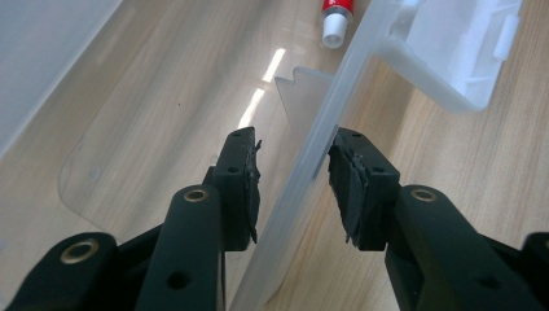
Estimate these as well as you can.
What's the spatial distance between the spot at pixel <273, 95> and the spot at pixel <324, 64>?
(a) 64 millimeters (b) 40 millimeters (c) 16 millimeters (d) 25 millimeters
(b) 40 millimeters
Work out how far the spot at pixel <315, 297> is from the camera's viewpoint.
(a) 49 millimeters (b) 85 millimeters (c) 147 millimeters (d) 29 millimeters
(c) 147 millimeters
Which object has the greater depth, the spot at pixel <324, 64> or the spot at pixel <535, 165>?
(a) the spot at pixel <535, 165> (b) the spot at pixel <324, 64>
(b) the spot at pixel <324, 64>
The spot at pixel <236, 219> and the spot at pixel <70, 224>: which is further from the camera?
(a) the spot at pixel <70, 224> (b) the spot at pixel <236, 219>
(a) the spot at pixel <70, 224>
